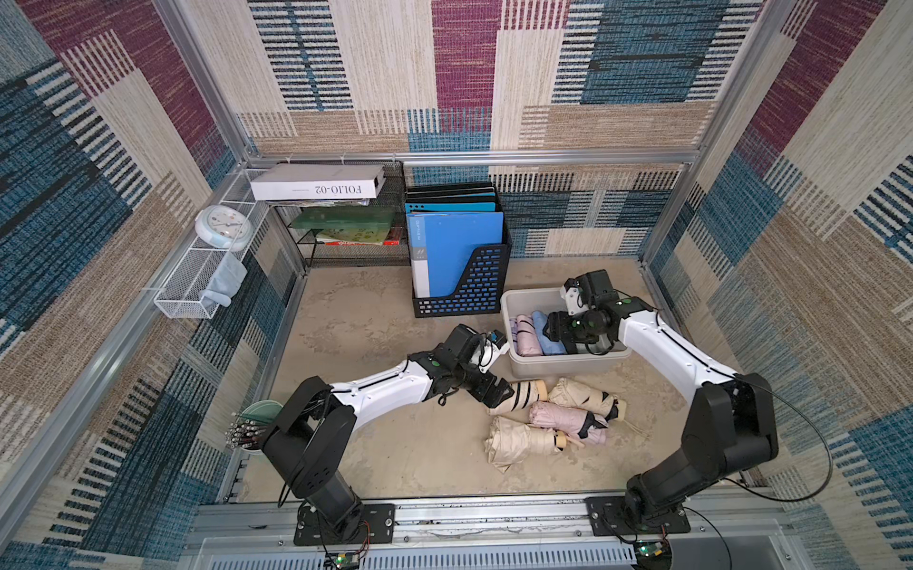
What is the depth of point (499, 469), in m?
0.812
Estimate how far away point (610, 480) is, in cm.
80.9
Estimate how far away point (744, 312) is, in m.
0.849
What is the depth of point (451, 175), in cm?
102.4
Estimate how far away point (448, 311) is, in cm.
107.2
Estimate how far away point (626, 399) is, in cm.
90.8
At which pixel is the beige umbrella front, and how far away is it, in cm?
(508, 441), 79.6 cm
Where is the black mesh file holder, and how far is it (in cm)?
(483, 290), 100.7 cm
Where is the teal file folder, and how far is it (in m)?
(414, 206), 0.941 m
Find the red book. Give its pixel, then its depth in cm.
(393, 237), 102.5 cm
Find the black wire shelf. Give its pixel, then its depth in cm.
(330, 233), 102.6 cm
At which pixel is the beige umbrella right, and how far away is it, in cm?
(565, 390), 87.5 cm
